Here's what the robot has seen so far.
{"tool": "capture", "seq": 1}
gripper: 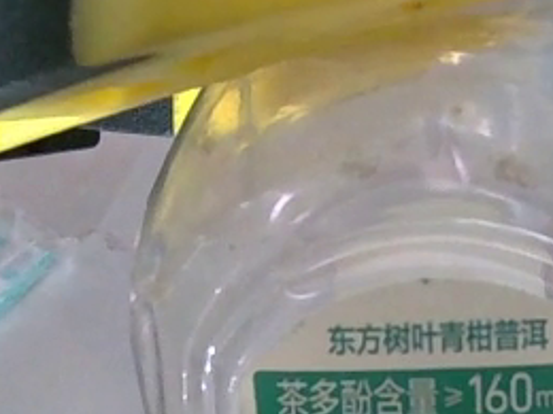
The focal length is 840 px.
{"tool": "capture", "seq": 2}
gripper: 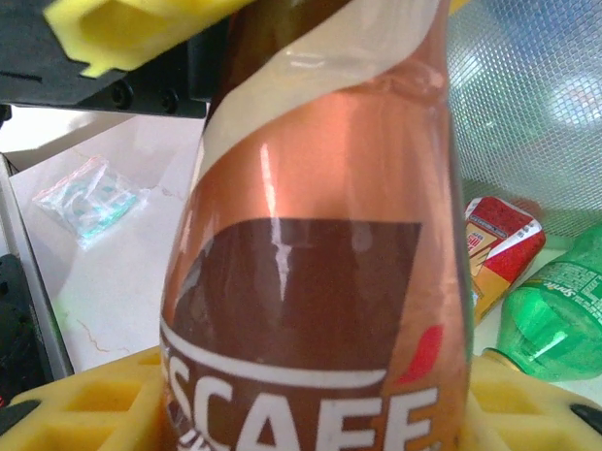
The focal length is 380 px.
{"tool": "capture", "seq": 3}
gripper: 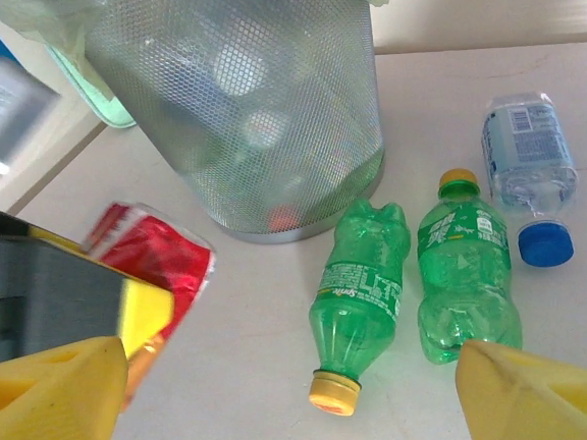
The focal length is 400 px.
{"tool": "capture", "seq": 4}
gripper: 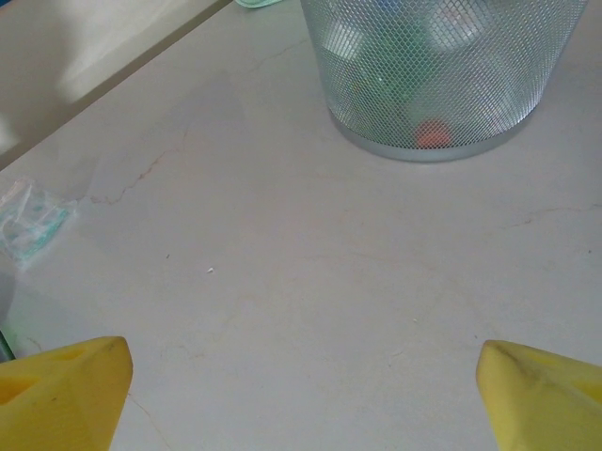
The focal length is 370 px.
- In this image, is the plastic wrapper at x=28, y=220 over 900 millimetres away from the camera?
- No
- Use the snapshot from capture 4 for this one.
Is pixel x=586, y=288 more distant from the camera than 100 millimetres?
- Yes
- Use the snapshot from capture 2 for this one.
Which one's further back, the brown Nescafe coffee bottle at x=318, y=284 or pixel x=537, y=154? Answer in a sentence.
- Of the brown Nescafe coffee bottle at x=318, y=284 and pixel x=537, y=154, the more remote from the camera is pixel x=537, y=154.
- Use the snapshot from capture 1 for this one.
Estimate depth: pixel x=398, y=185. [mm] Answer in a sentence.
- From where the picture was taken, pixel x=398, y=185 is about 67 millimetres away.
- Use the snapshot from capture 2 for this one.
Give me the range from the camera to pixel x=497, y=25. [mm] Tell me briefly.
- Pixel x=497, y=25 appears at a camera distance of 216 millimetres.
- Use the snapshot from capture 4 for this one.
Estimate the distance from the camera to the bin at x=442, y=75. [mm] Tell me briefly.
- The scene depth at the bin at x=442, y=75 is 266 millimetres.
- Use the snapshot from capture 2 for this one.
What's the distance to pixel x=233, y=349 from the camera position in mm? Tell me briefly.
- Looking through the camera, pixel x=233, y=349 is about 50 millimetres away.
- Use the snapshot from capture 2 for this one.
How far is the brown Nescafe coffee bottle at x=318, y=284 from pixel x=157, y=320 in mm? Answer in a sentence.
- A string stretched from the brown Nescafe coffee bottle at x=318, y=284 to pixel x=157, y=320 would measure 298 millimetres.
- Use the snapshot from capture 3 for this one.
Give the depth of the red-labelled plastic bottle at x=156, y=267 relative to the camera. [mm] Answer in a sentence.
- Along the camera's viewing axis, the red-labelled plastic bottle at x=156, y=267 is 189 millimetres out.
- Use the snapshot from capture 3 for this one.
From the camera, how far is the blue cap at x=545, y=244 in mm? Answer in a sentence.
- The blue cap at x=545, y=244 appears at a camera distance of 279 millimetres.
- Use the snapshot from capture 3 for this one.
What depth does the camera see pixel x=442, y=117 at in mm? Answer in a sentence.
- As far as I can tell, pixel x=442, y=117 is 452 millimetres from the camera.
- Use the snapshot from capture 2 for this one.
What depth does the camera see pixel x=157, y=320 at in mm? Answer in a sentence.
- The estimated depth of pixel x=157, y=320 from the camera is 312 millimetres.
